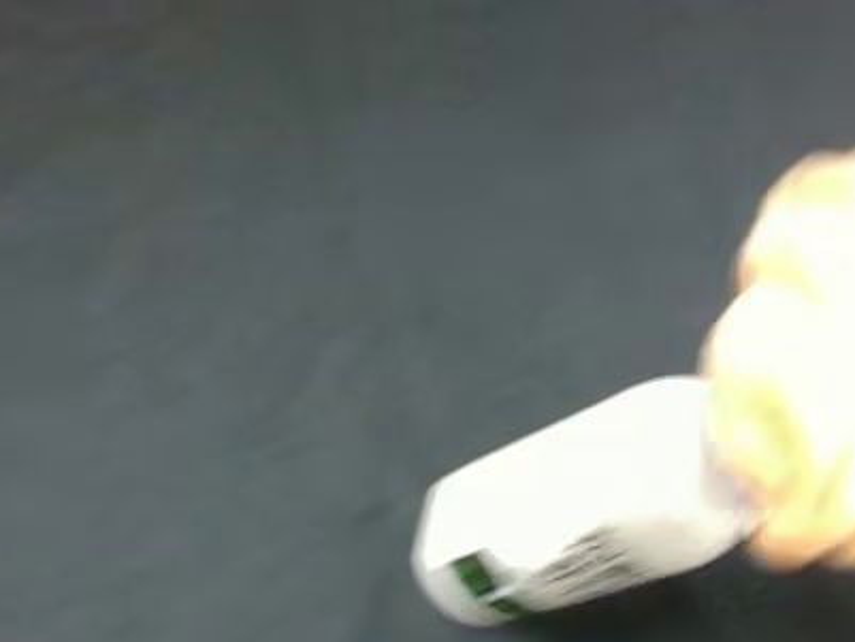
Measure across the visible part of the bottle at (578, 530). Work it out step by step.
Actual size ~ 5.0 cm
Edges: (540, 432), (604, 597)
Apparent size = sqrt((604 - 540)**2 + (597 - 432)**2) = 177 px
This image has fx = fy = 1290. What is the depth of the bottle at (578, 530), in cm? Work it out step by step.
Depth = focal length * actual size / apparent size = 1290 * 5.0 / 177 = 36.4 cm
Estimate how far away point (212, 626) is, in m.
0.401
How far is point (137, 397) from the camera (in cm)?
40.5
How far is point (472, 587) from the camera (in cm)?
41.1
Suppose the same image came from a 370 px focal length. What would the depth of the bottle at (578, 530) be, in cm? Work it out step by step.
Depth = focal length * actual size / apparent size = 370 * 5.0 / 177 = 10.5 cm
